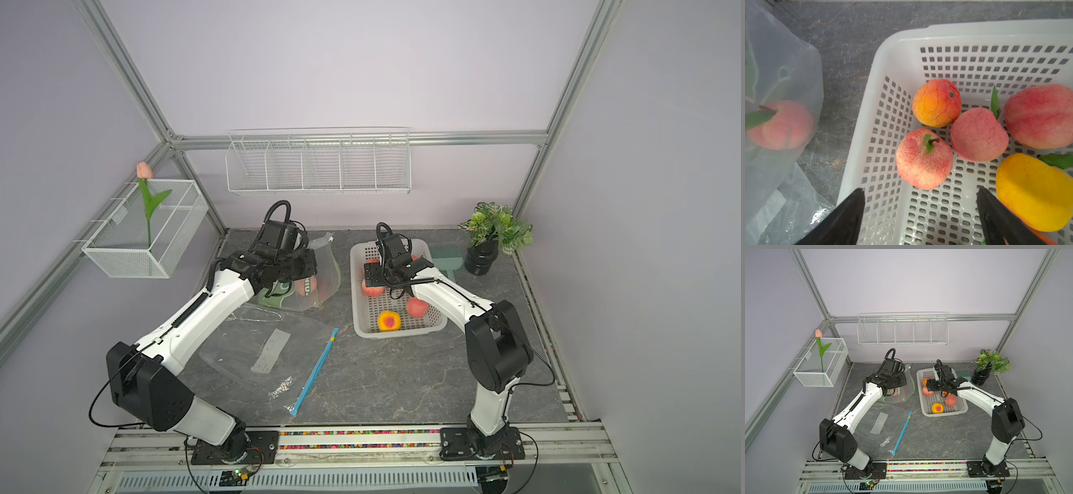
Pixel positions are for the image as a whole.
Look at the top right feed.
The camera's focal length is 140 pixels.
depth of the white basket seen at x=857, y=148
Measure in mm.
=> ~152 millimeters
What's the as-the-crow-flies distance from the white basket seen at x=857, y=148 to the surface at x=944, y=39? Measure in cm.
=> ~14.9 centimeters
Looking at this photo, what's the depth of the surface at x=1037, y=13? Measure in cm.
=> ~22.6 centimeters
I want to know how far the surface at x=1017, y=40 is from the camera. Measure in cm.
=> ~13.1 centimeters
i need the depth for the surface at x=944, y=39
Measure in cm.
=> ~15.5 centimeters
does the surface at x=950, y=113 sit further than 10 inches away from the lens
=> no
